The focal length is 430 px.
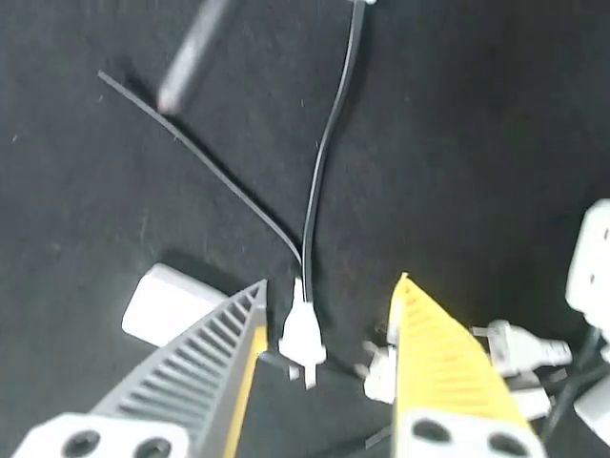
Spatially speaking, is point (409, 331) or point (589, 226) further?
point (589, 226)

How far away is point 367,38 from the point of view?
0.572 feet

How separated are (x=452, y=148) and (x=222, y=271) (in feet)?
0.395

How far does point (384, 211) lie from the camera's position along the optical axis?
200 millimetres

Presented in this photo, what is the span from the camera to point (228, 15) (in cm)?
17.3

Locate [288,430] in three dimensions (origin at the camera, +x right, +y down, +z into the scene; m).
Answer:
(-0.004, 0.117, 0.246)

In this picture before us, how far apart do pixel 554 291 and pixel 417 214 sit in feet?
0.260

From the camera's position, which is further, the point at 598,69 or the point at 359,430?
the point at 359,430

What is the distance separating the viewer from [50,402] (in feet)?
0.799

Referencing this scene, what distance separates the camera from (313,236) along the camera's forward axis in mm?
205

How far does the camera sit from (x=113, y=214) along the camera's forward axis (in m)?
0.203

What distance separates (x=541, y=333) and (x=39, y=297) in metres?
0.254

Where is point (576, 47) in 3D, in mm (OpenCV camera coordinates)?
(113, -71, 173)

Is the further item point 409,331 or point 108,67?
point 108,67

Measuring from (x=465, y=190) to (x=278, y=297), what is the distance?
0.101m

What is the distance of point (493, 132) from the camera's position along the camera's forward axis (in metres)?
0.186

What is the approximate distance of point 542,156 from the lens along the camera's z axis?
0.620 ft
